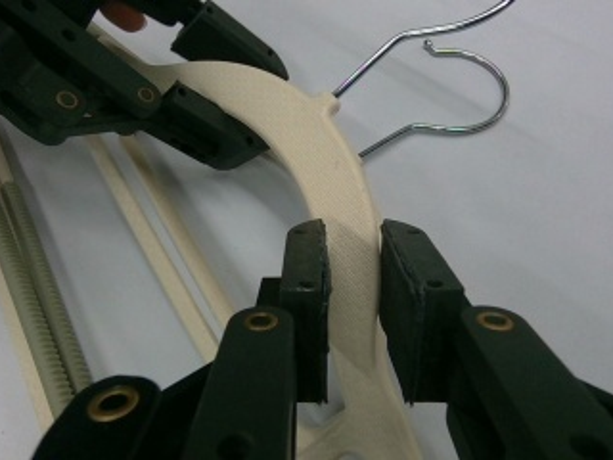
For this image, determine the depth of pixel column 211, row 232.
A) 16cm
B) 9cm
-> A) 16cm
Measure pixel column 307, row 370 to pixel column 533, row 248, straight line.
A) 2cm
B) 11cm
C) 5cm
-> B) 11cm
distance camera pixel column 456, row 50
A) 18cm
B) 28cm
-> A) 18cm
